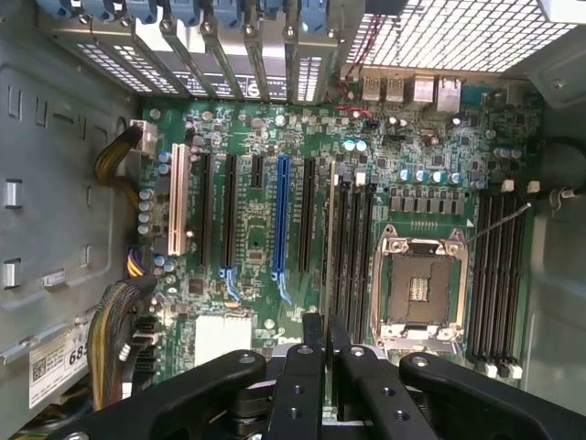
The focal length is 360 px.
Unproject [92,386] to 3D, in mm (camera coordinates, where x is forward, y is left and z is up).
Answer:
(214, 120, -97)

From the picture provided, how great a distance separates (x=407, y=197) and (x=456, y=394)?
0.698 ft

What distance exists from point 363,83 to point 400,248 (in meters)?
0.130

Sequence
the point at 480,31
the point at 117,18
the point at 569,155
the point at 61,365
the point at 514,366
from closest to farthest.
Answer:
the point at 117,18 < the point at 480,31 < the point at 61,365 < the point at 569,155 < the point at 514,366

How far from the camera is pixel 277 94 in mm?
269

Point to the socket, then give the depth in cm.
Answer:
(419, 289), 29.2 cm

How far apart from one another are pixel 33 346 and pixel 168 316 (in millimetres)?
111

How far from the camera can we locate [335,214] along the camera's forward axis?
0.938 ft

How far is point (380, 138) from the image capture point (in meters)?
0.286

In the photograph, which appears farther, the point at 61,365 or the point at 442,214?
the point at 442,214

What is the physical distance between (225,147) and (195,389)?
0.224 meters

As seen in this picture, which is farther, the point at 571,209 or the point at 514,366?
the point at 514,366

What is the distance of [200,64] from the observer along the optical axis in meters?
0.216

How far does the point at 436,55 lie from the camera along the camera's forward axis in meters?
0.226

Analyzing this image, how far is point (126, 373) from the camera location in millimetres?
250

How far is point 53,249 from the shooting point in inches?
7.79

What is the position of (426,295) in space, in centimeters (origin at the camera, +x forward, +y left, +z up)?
(29.3, -10.9, -5.8)

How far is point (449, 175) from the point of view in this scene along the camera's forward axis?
0.288 metres
